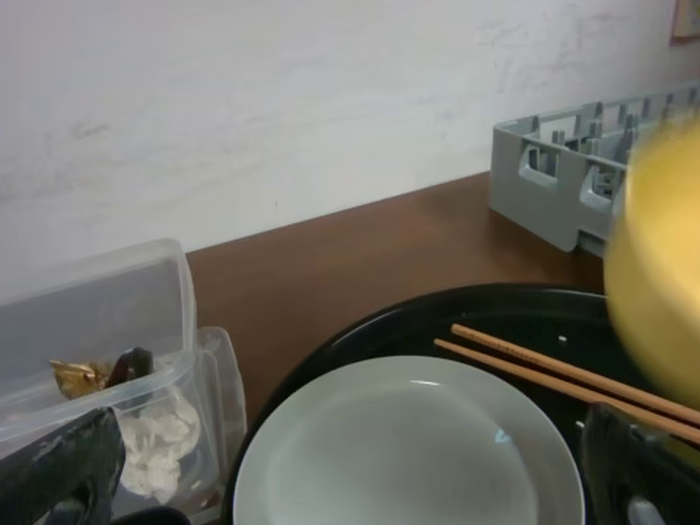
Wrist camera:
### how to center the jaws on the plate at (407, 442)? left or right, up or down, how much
The offset is 3.4 cm to the right and 16.3 cm down.

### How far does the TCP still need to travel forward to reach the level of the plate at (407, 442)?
Approximately 15.0 cm.

